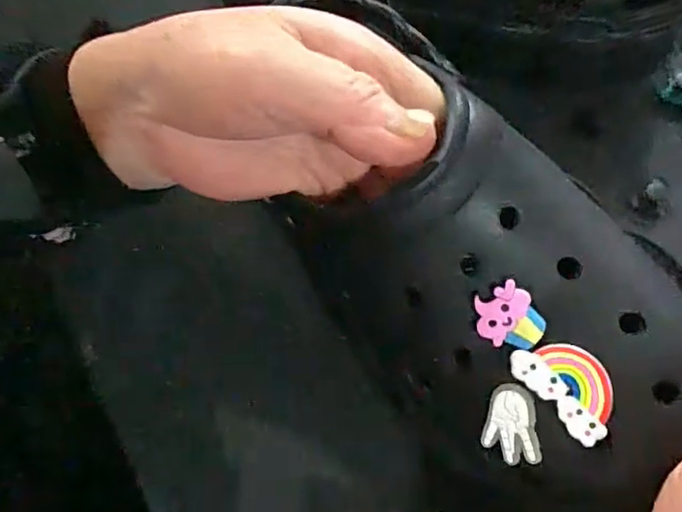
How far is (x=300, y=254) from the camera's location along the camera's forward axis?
0.256 meters

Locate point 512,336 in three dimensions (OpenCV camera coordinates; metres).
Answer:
(0.058, 0.027, 0.197)

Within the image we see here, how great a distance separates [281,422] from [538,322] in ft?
0.448

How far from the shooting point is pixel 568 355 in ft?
0.619

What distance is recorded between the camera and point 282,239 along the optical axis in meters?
0.254

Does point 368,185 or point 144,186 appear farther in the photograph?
point 144,186

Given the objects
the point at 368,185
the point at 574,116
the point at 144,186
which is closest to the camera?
the point at 368,185

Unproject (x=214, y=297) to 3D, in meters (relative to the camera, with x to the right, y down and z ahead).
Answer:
(-0.058, 0.019, 0.268)

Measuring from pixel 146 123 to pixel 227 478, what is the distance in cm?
16.4

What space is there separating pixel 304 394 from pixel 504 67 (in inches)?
7.76

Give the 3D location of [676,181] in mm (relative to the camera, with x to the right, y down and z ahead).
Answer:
(185, -41, 319)

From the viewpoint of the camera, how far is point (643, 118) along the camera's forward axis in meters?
0.321

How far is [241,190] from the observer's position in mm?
220

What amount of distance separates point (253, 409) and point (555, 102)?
0.731 ft

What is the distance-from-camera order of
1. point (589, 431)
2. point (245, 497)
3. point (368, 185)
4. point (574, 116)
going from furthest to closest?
point (574, 116) > point (245, 497) > point (368, 185) > point (589, 431)

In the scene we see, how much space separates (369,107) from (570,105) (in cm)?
19.0

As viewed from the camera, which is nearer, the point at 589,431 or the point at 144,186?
the point at 589,431

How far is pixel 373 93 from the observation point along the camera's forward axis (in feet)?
0.550

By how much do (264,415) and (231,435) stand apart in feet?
0.057

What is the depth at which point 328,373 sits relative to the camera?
27.1 cm

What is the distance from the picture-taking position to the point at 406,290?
25.3cm

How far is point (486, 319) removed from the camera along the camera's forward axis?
198 mm

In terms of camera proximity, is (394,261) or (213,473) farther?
(213,473)
